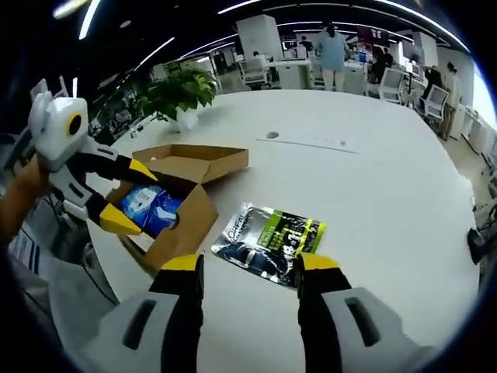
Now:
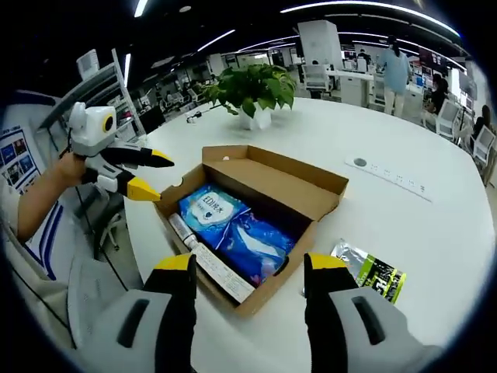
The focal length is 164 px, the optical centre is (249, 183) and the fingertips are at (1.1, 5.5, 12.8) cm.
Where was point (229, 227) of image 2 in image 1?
[150, 208]
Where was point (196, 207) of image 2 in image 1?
[133, 202]
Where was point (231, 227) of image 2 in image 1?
[151, 207]
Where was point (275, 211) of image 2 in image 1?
[186, 190]
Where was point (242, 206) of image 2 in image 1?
[161, 190]
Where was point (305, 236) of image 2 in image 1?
[190, 196]
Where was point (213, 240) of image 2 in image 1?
[141, 221]
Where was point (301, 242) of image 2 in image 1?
[187, 201]
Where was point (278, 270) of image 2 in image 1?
[173, 225]
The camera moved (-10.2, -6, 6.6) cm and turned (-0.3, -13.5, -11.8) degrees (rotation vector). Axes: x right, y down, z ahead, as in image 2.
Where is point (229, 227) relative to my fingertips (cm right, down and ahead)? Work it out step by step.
Match in image 1: (150, 208)
Lens distortion: large, but it mostly cancels out here
Corrected for the turn = (150, 208) rotated by (0.3, 13.5, 11.8) degrees = (194, 190)
Parallax in y = 190 − 227 = -37 px
Pixels from centre = 190 − 183 = 7 px
Depth = (focal length × move down − pixels from centre × move ahead) / parallax = (164 × (-6) − 7 × 6.6) / (-37) = (-984 − 46.2) / (-37) = -1030.2 / (-37) = 27.8 cm
Right of the camera ≈ -3.4 cm
Down from the camera ≈ 7.7 cm
Offset = (right, down, depth) − fingertips = (-3.4, 7.7, 27.8) − (1.1, 5.5, 12.8) = (-4.5, 2.2, 15.0) cm
Is that point where the fingertips would close? no
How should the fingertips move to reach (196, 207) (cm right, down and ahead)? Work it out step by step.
Match in image 1: (133, 202)
Lens distortion: too large to triangulate
Depth by eye ≈ 34.5 cm
Right of the camera ≈ -11.7 cm
Down from the camera ≈ 5.3 cm
Offset = (right, down, depth) − fingertips = (-11.7, 5.3, 34.5) − (1.1, 5.5, 12.8) = (-12.8, -0.2, 21.7) cm
Is that point where the fingertips would close? no
